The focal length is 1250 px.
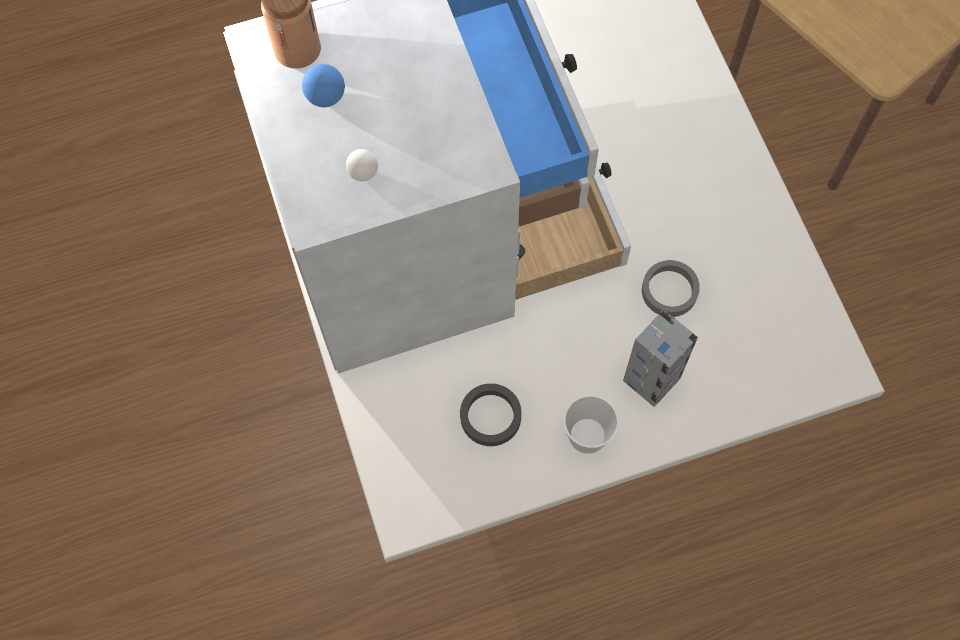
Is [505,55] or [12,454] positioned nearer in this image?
[505,55]

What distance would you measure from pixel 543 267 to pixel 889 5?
1.28 m

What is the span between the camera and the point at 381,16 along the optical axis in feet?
5.84

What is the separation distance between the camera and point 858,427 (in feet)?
9.78

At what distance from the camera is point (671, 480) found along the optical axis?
2.94 meters

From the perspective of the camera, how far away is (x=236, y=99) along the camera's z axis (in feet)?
10.94

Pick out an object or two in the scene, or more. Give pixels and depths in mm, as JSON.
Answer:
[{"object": "cup", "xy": [590, 423], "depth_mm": 2053}, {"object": "box", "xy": [659, 357], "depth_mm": 1891}]

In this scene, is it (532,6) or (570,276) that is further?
(570,276)

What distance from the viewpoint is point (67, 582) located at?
2.86 metres

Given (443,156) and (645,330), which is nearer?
(443,156)

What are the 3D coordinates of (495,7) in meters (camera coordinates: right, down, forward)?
(0.023, -0.473, 1.892)

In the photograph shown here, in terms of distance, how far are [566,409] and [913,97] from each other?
182.6cm

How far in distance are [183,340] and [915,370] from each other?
1.79 metres

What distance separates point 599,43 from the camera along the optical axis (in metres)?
2.33

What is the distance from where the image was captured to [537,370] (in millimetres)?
2093

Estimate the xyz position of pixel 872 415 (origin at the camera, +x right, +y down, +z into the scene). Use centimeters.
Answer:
(93.9, 22.8, 299.0)

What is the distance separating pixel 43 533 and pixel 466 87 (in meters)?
1.74

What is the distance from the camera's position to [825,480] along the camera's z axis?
2.93 metres
